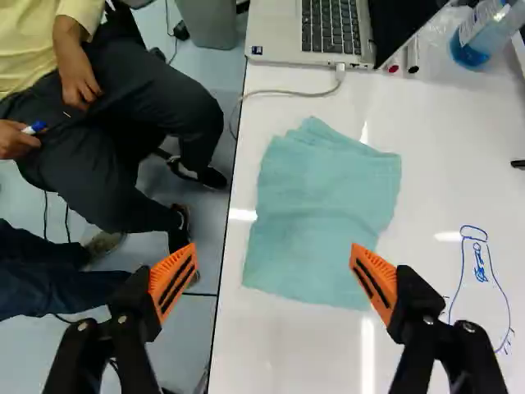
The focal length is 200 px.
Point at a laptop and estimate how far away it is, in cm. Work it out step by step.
Position in the image: (328, 29)
Edges: (246, 34), (414, 34)
Span in the image = 414 − 246 = 168 px
Physical span ≈ 26.3 cm
Depth = focal length × physical span / span in the image = 200 × 26.3 / 168 = 31.3 cm
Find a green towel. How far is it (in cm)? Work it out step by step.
Position in the image: (324, 205)
Edges: (299, 300), (340, 133)
Span in the image = √((340 − 299)² + (300 − 133)²) = 172 px
Physical span ≈ 24.0 cm
Depth = focal length × physical span / span in the image = 200 × 24.0 / 172 = 27.9 cm
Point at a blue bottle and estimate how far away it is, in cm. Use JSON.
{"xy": [474, 41], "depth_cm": 31.4}
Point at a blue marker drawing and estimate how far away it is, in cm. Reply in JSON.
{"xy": [479, 253], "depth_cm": 27.0}
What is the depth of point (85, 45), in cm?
47.8
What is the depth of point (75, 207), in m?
0.471
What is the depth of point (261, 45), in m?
0.334
